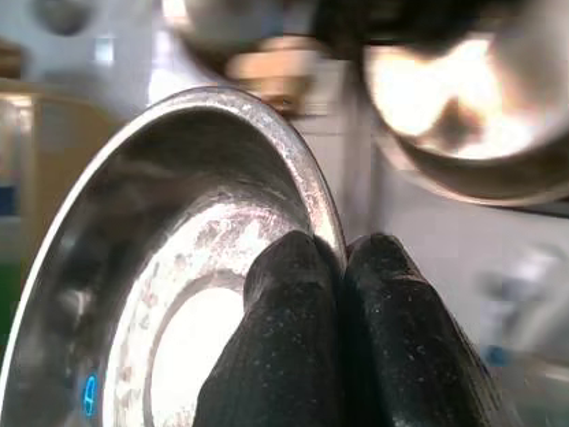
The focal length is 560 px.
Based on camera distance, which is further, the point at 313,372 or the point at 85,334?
the point at 85,334

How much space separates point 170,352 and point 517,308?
35.0 centimetres

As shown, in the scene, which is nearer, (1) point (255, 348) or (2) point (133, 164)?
(1) point (255, 348)

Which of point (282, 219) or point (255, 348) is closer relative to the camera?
point (255, 348)

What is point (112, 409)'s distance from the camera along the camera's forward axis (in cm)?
18.1

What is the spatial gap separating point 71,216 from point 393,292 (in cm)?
13.5

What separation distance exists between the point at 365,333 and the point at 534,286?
0.41 meters

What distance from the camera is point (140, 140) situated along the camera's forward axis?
6.39 inches

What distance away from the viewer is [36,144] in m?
0.54

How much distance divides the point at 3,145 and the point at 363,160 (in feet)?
1.20

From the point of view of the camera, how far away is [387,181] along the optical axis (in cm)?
56.6

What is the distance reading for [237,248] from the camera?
162 millimetres

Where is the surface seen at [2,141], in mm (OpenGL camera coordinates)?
(-286, 72, -555)

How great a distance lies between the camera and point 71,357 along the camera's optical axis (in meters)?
0.19

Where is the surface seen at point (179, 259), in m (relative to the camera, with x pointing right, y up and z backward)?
(-0.034, -0.015, -0.178)

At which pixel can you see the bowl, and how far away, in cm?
[152, 346], 17.7 cm

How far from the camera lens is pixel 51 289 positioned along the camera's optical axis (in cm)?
18.5

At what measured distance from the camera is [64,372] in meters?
0.19
